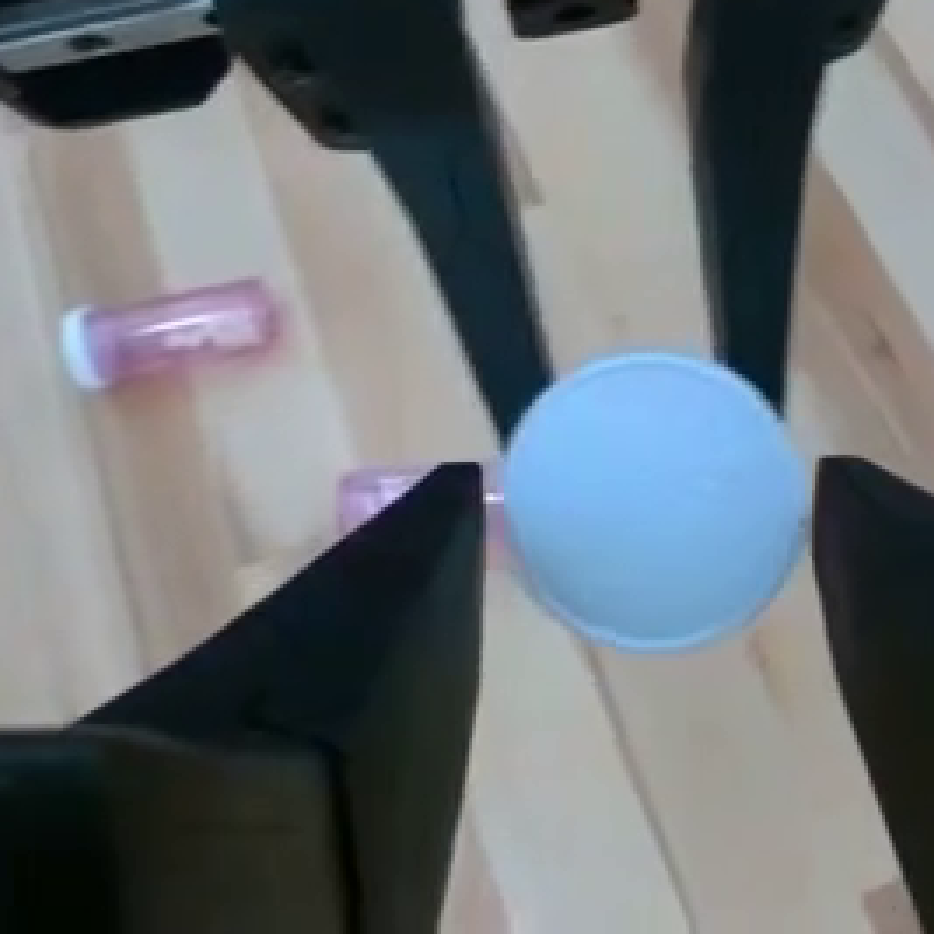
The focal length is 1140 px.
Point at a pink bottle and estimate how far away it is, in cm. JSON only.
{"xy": [131, 341], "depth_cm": 36.2}
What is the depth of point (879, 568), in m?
0.09
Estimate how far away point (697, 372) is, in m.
0.09
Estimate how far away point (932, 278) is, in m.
0.36
